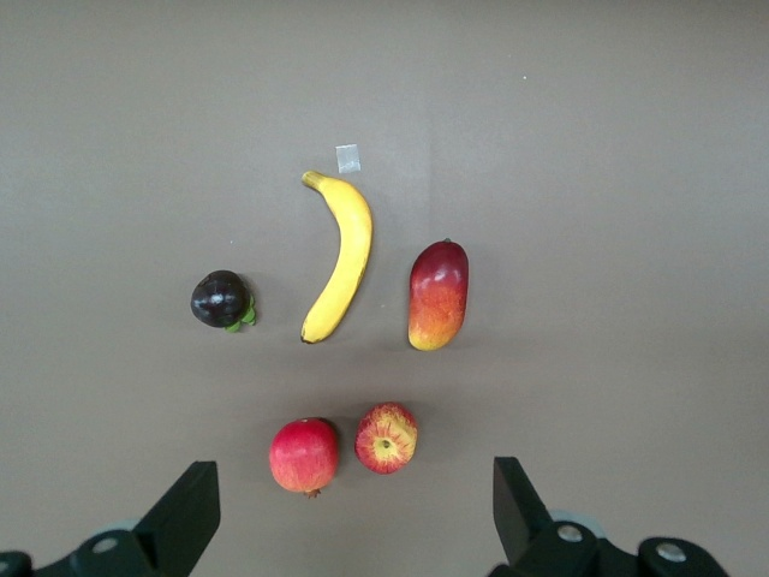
Question: Quick one: down or up in the image to get the gripper lined up with the dark purple fruit seen at x=222, y=299?
A: down
B: up
Answer: B

Question: Should the dark purple fruit seen at x=222, y=299 be moved right or left so that it lands in the horizontal middle of the photo?
A: left
B: right
Answer: B

Question: The yellow banana remains still. In the picture, must the dark purple fruit seen at x=222, y=299 travel down or up to get to it?
A: down
B: up
Answer: B

Question: left or right: the yellow banana position relative to gripper in the image?
A: right
B: left
Answer: B

Question: To line up with the gripper, should the red-yellow mango-like fruit seen at x=441, y=269 travel right or left across the picture?
A: left
B: right
Answer: A

Question: To place the dark purple fruit seen at x=222, y=299 at the apple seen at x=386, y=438, which direction across the image would it travel, left or right?
A: left
B: right
Answer: B

